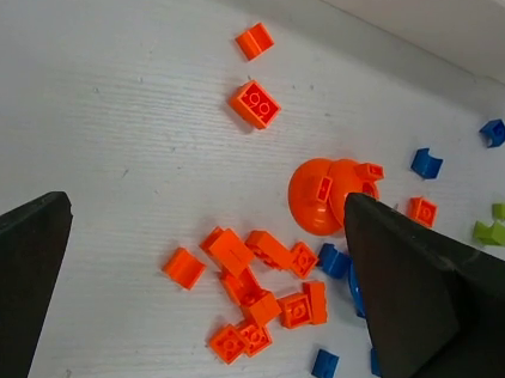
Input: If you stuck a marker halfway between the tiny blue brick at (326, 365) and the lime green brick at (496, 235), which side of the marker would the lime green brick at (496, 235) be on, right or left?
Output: right
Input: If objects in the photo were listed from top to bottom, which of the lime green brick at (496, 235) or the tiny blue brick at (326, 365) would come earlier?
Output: the lime green brick
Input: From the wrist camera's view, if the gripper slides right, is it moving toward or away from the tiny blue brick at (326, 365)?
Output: toward
